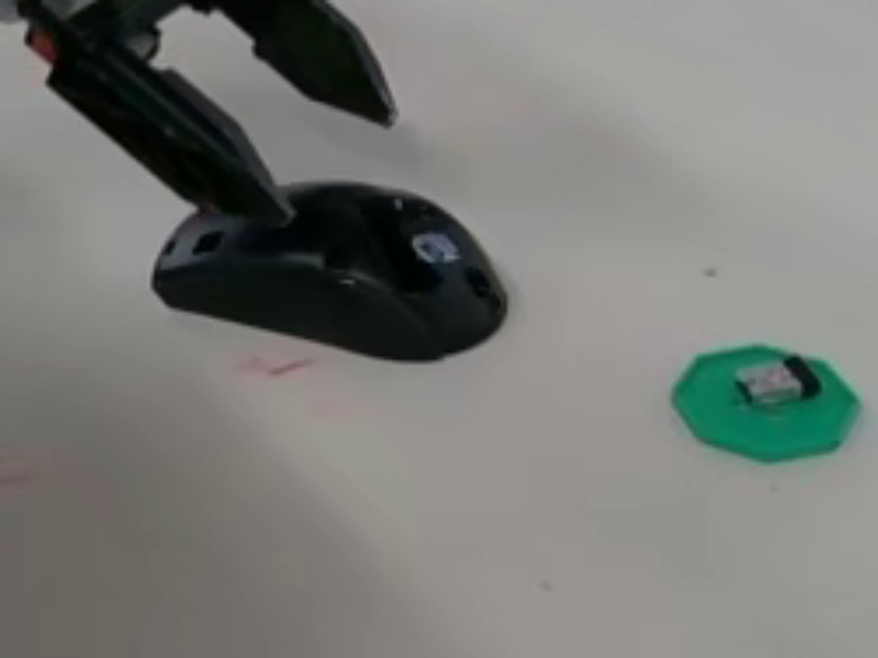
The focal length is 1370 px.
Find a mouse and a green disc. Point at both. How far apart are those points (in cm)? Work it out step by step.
Mouse: at (379, 274), depth ≈ 40.0 cm
Green disc: at (743, 397), depth ≈ 37.4 cm
Offset across the image ≈ 10.5 cm
Depth offset = 40.0 − 37.4 = 2.6 cm
Straight-line distance = √(offset across the image² + depth offset²) = √(10.5² + 2.6²) = 10.8 cm
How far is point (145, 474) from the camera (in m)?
0.372
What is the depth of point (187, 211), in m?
0.482
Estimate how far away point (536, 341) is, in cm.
41.0
